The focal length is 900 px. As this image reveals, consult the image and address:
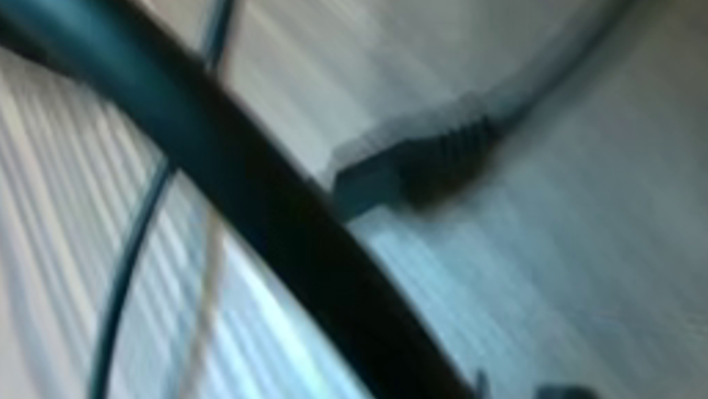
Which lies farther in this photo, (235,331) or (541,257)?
(235,331)

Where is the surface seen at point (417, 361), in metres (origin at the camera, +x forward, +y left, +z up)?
(0.066, -0.005, -0.012)

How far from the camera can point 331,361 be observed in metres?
0.233

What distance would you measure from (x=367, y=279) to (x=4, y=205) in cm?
31.4

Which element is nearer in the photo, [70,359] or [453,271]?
[453,271]

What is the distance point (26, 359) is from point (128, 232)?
66mm

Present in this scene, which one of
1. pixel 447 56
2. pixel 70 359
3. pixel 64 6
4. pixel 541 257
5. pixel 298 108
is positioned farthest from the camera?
pixel 70 359

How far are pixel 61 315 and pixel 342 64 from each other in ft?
0.458

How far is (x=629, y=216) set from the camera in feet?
0.585

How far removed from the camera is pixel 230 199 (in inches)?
2.51

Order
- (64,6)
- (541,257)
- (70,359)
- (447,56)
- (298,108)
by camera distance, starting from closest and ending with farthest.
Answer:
(64,6) → (541,257) → (447,56) → (298,108) → (70,359)

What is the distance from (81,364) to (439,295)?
0.144 meters

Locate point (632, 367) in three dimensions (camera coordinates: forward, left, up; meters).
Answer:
(0.176, -0.056, -0.034)

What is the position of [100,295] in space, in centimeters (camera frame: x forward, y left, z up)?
(30.4, 7.7, -2.9)

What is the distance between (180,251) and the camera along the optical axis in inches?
10.98

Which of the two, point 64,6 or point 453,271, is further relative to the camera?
point 453,271

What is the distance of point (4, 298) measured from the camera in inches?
13.60

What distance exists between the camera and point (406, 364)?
0.215ft

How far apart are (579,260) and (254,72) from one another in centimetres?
11.9

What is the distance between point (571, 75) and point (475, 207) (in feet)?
0.125

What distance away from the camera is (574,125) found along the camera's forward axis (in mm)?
189

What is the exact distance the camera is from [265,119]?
0.849ft

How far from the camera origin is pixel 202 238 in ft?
0.894
